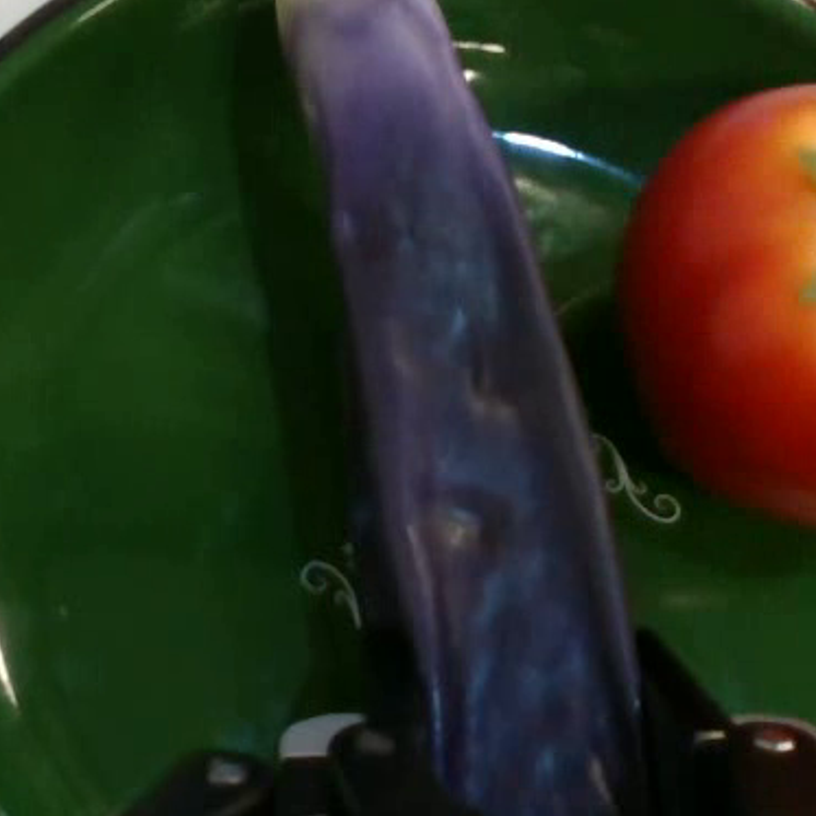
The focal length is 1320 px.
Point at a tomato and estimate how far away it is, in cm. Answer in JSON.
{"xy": [810, 394], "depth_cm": 19.5}
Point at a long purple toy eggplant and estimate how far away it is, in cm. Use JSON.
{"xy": [484, 473], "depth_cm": 17.3}
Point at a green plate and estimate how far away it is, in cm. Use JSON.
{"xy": [62, 495], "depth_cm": 22.9}
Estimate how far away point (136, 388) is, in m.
0.237
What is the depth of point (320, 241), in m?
0.250
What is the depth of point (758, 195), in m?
0.199
